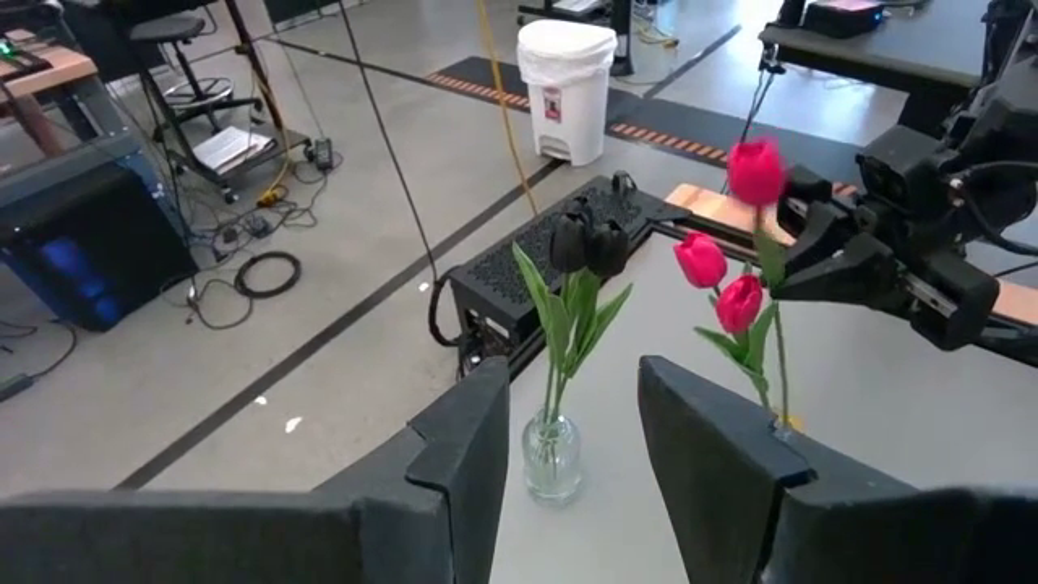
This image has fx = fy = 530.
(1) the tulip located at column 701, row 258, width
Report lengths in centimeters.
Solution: Probably around 3.0 cm.
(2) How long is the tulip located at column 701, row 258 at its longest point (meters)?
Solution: My estimate is 0.044 m.
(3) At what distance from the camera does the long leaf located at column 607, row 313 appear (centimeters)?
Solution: Close to 47.0 cm.
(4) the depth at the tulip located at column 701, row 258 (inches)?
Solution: The camera is 15.3 in from the tulip located at column 701, row 258.
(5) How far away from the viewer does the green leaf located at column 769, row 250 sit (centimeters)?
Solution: Approximately 40.0 cm.
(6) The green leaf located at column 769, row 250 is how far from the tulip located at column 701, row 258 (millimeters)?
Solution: That's roughly 58 mm.
